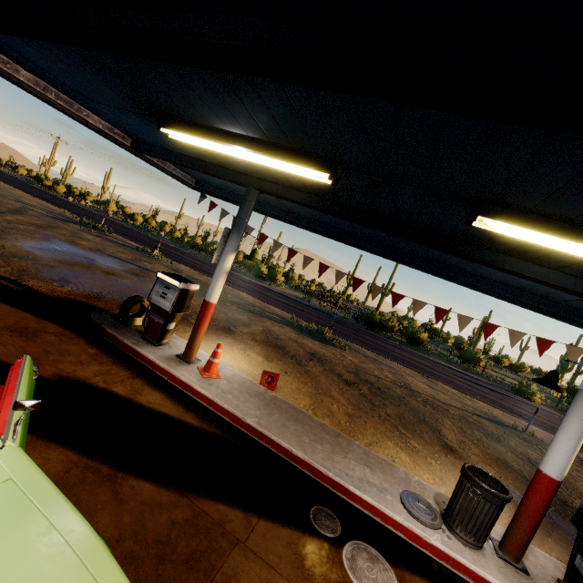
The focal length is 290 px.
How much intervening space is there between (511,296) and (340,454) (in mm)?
4946

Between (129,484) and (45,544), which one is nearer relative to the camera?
(45,544)

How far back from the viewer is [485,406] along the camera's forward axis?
12.9 meters

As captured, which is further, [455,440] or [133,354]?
[455,440]

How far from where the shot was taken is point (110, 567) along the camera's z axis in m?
1.66

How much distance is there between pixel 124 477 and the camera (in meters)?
3.29

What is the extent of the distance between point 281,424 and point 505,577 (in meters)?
3.58

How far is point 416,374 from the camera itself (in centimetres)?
1402

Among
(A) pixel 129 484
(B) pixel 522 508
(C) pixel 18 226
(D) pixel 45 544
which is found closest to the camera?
(D) pixel 45 544

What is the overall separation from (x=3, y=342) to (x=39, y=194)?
1380 inches

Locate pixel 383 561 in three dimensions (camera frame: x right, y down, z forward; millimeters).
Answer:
(1137, 3323, 3586)

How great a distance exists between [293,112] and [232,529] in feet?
14.5

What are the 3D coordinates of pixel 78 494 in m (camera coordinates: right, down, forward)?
(-2.13, 2.03, 2.92)

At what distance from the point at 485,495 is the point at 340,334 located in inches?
485

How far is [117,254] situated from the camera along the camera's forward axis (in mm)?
15148

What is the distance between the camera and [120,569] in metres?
1.68

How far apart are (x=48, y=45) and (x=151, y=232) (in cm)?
3802

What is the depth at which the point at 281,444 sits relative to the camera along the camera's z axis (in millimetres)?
4762

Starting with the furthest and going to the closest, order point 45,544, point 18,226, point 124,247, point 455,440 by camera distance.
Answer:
point 124,247
point 18,226
point 455,440
point 45,544

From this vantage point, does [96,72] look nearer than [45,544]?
No

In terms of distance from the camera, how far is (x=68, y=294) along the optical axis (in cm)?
774

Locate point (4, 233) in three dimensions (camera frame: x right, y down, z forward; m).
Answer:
(-10.75, -2.16, 10.91)

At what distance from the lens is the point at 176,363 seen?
19.6ft
